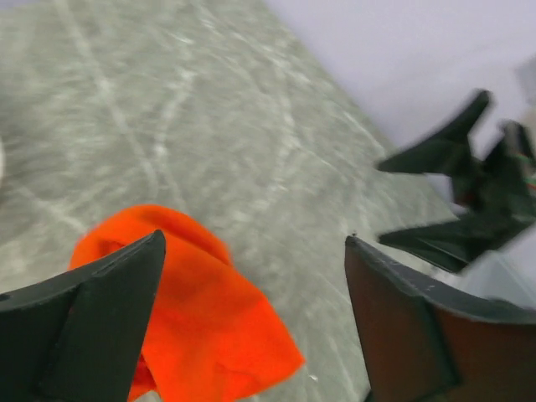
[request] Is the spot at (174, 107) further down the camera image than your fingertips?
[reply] No.
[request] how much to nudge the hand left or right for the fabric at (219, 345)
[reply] Around 44 millimetres left.
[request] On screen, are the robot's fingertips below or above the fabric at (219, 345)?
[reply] In the 2D image, the robot's fingertips are above the fabric at (219, 345).
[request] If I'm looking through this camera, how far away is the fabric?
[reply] 341 millimetres from the camera.
